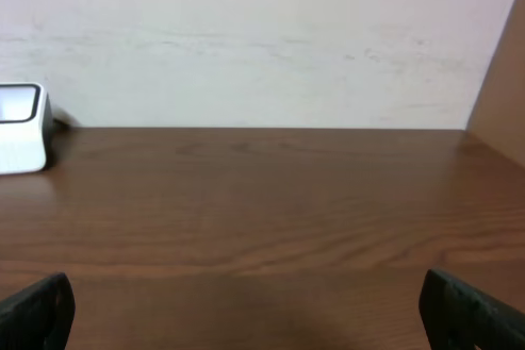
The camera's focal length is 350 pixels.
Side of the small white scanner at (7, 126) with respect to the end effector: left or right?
left
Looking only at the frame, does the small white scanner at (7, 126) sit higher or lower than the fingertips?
higher
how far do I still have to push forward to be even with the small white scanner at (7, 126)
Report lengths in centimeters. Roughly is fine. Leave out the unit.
34
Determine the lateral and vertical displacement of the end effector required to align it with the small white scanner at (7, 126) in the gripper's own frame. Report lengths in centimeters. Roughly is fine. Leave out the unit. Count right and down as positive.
-29, 5
